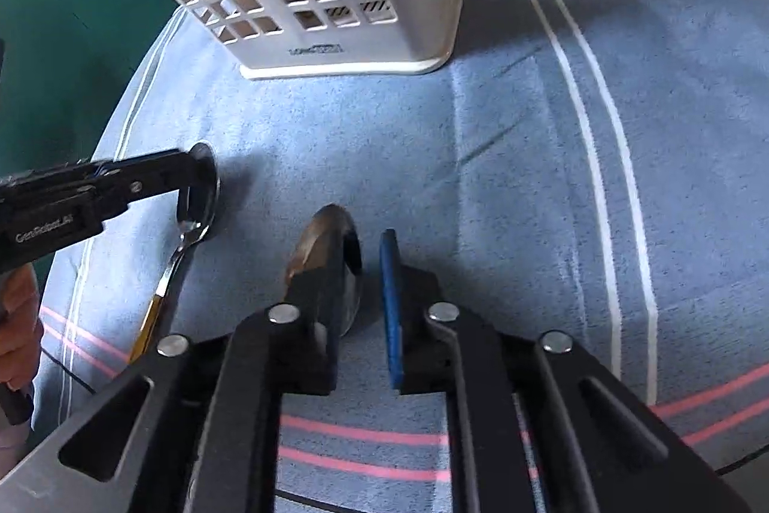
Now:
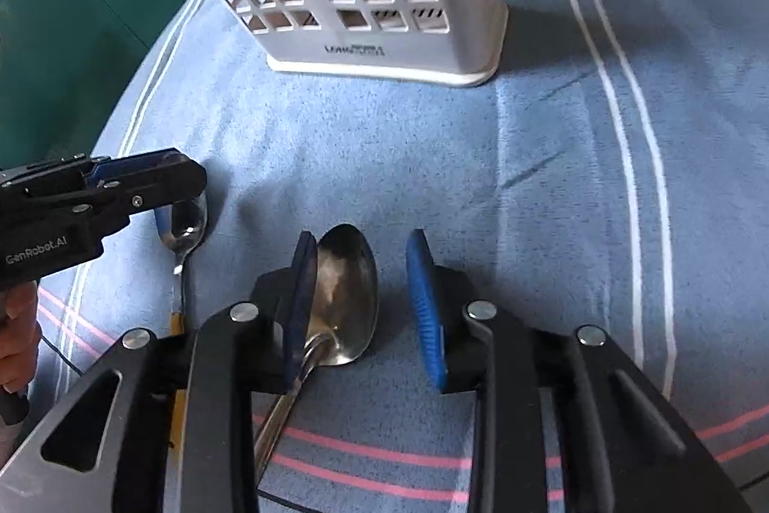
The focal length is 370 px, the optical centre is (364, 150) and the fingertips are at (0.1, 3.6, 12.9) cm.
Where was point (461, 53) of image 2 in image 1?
[412, 41]
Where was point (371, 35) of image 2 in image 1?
[328, 33]
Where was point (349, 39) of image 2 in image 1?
[309, 39]
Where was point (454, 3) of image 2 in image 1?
out of view
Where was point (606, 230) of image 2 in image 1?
[569, 194]
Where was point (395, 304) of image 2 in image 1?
[367, 284]
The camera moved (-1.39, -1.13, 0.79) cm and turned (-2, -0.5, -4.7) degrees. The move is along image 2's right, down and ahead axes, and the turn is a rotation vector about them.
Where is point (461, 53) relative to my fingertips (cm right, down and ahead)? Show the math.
In image 1: (412, 41)
Lens distortion: small
With the camera's turn undone = (412, 41) rotated by (2, 0.5, 4.7) degrees = (425, 31)
Parallax in x = 425 - 461 = -36 px
Pixels from centre = 425 - 364 = 61 px
Depth = (focal length · move right - pixels from centre · move ahead) / parallax = (370 · (-1.39) - 61 · 0.79) / (-36) = (-514.3 - 48.19) / (-36) = -562.49 / (-36) = 15.6 cm
Right of the camera ≈ 4.3 cm
Down from the camera ≈ -4.3 cm
From the fingertips = (right, down, depth) - fingertips = (4.3, -4.3, 15.6) - (0.1, 3.6, 12.9) = (4.2, -7.9, 2.7) cm
If I closed now, would that point be between the fingertips? no
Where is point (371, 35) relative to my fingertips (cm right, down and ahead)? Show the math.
In image 1: (328, 33)
Lens distortion: small
With the camera's turn undone = (328, 33) rotated by (2, 0.5, 4.7) degrees = (341, 16)
Parallax in x = 341 - 371 = -30 px
Pixels from centre = 341 - 364 = -23 px
Depth = (focal length · move right - pixels from centre · move ahead) / parallax = (370 · (-1.39) - (-23) · 0.79) / (-30) = (-514.3 - (-18.17)) / (-30) = -496.13 / (-30) = 16.5 cm
Right of the camera ≈ 0.4 cm
Down from the camera ≈ -5.3 cm
From the fingertips = (right, down, depth) - fingertips = (0.4, -5.3, 16.5) - (0.1, 3.6, 12.9) = (0.3, -8.9, 3.6) cm
If I closed now, would that point be between the fingertips? no
